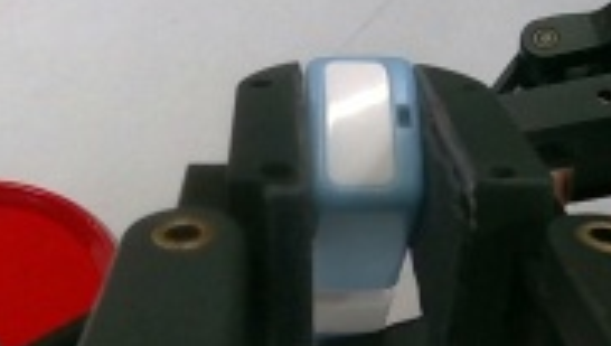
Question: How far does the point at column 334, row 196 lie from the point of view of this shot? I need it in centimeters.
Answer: 9.9

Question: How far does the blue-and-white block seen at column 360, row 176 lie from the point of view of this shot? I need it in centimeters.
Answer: 10.0

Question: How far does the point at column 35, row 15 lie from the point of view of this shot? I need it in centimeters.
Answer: 28.5

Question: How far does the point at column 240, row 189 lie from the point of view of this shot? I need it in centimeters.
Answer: 8.6

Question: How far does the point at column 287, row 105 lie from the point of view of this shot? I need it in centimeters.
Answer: 10.3

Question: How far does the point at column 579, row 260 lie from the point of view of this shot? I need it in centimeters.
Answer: 7.5

